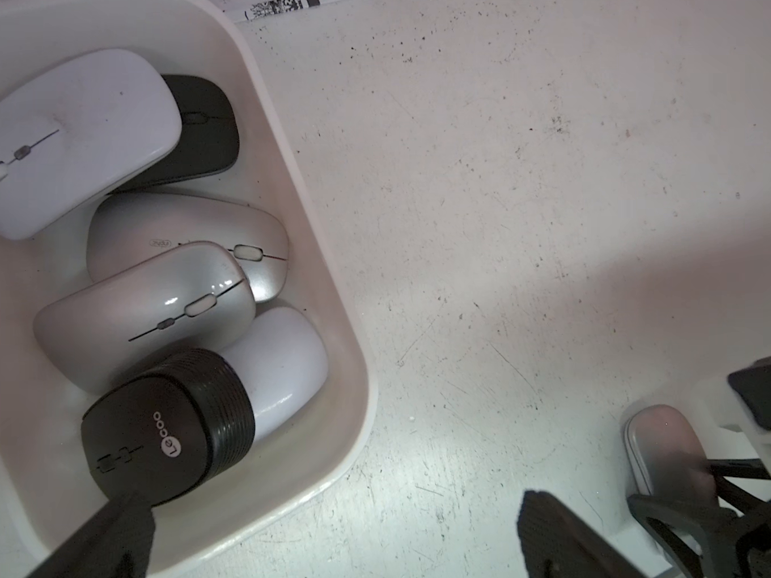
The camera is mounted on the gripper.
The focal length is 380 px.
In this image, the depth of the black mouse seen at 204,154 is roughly 0.22 meters.
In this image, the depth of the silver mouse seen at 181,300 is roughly 0.20 meters.
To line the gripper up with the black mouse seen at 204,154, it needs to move 0.08 meters to the left.
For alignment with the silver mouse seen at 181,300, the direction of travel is left.
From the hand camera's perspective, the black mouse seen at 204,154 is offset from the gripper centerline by 0.06 meters up.
